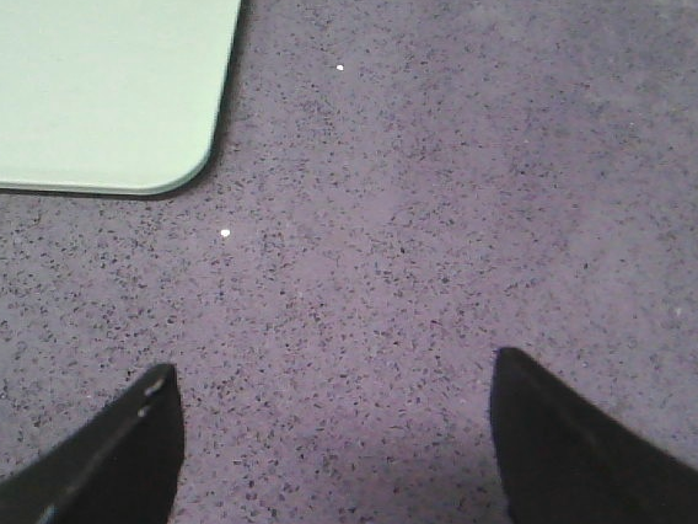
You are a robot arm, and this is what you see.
[request] Point (565,474): less than 200mm from camera? True or false?
[reply] True
[request] Point (494,15): less than 300mm from camera? True or false?
[reply] False
[request] Point (693,404): less than 490mm from camera? True or false?
[reply] True
